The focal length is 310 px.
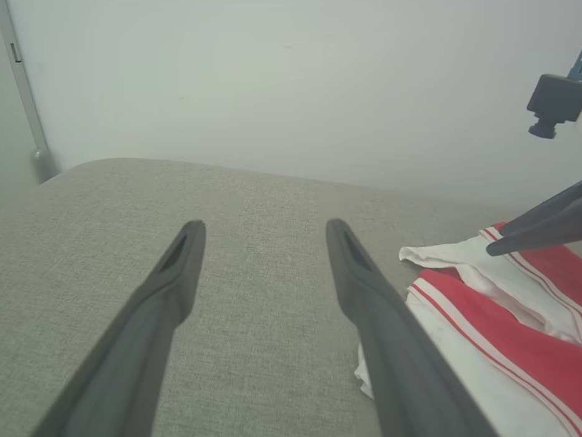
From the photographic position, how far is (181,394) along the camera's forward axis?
7.32 inches

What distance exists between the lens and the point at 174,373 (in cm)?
19.4

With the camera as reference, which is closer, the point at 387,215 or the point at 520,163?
the point at 387,215

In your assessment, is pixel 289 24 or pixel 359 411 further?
pixel 289 24

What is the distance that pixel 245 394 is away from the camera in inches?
7.50

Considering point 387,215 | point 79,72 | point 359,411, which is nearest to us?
point 359,411

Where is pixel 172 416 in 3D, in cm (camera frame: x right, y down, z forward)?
(-6.9, 11.6, 17.6)

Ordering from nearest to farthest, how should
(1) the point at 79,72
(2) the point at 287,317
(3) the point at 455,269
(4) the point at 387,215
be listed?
(2) the point at 287,317, (3) the point at 455,269, (4) the point at 387,215, (1) the point at 79,72

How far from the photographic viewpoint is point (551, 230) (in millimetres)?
231

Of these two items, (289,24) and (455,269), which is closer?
(455,269)

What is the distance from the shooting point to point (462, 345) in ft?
0.741

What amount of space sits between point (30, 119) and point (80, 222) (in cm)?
52.6

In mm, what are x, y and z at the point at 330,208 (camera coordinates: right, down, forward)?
(48, -13, 384)

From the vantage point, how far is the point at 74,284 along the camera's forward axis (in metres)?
0.239

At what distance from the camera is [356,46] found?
529 millimetres

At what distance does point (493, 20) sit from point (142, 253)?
24.88 inches

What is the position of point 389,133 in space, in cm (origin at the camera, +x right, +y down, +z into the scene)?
(19.5, -16.9, 60.7)

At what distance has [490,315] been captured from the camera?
0.800 feet

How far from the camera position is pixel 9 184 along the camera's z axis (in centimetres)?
60.5

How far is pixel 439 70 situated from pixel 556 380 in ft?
1.668

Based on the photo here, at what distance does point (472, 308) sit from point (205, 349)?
20.8cm

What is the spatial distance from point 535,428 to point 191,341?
219mm

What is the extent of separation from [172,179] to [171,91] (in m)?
0.290
